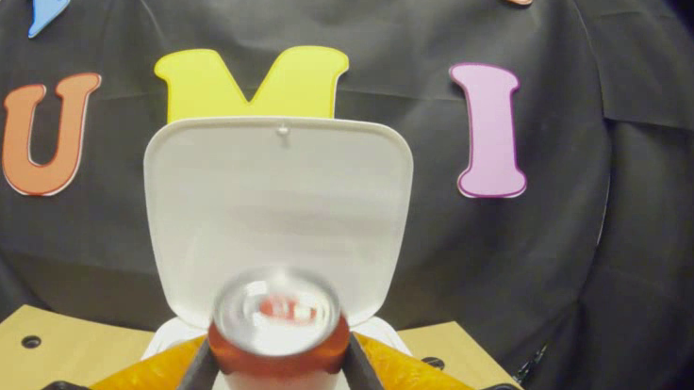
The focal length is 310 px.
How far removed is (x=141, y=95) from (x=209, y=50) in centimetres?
16.0

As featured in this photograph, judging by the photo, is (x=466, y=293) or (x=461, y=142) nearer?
(x=461, y=142)

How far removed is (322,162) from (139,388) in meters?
0.183

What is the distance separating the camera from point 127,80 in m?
0.421

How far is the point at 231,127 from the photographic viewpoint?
0.180 m

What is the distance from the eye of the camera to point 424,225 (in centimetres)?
56.7

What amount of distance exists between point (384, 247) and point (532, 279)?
650 mm

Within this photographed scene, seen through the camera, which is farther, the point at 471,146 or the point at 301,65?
the point at 471,146

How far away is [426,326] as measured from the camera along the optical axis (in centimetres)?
66.0

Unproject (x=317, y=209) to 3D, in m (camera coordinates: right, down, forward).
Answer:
(-0.021, 0.012, 0.216)

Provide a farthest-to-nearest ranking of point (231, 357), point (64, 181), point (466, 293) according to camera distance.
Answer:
point (466, 293) → point (64, 181) → point (231, 357)

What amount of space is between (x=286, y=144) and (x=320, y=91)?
1.154 feet

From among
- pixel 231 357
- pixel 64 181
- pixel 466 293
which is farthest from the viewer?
pixel 466 293

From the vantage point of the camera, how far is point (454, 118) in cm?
54.2

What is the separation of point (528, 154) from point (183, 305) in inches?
26.75

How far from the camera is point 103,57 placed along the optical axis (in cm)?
39.5

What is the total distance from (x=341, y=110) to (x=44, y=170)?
633 mm

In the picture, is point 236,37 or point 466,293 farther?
point 466,293

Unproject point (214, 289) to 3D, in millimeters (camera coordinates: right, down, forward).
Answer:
(-106, 89, 217)

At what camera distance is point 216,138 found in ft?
0.588

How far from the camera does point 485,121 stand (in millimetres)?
540

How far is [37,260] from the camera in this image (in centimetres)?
39.0

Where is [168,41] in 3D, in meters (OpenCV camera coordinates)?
(-0.321, -0.345, 0.430)
